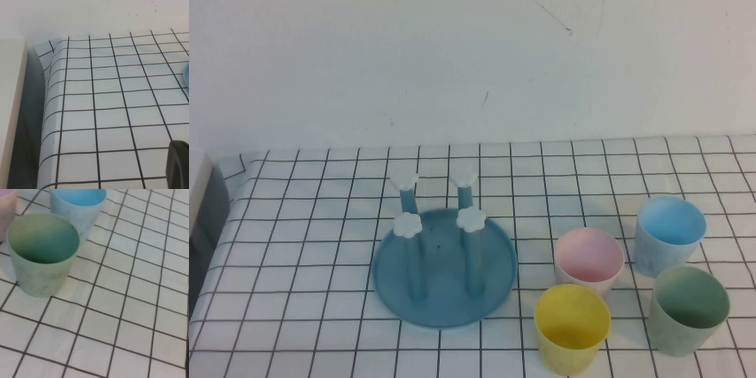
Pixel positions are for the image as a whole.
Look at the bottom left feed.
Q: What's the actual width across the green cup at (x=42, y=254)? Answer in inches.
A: Approximately 2.9 in.
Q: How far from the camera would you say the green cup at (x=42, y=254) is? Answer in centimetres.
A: It's about 32.4 cm away.
